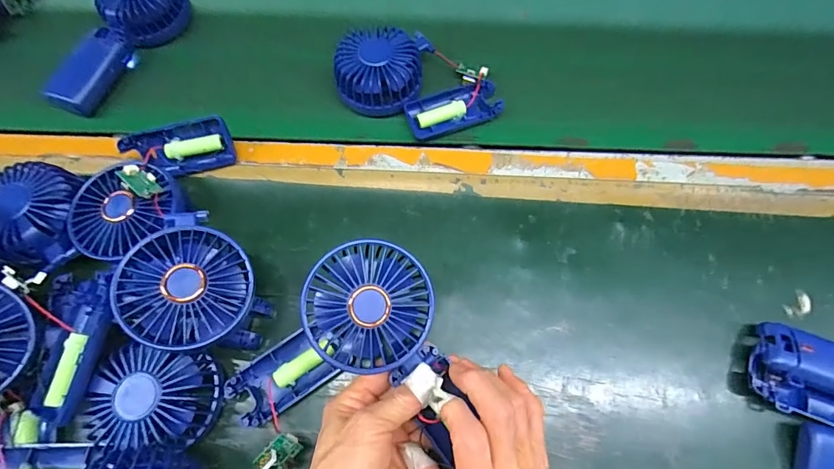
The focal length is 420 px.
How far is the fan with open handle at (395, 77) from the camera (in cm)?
41.4
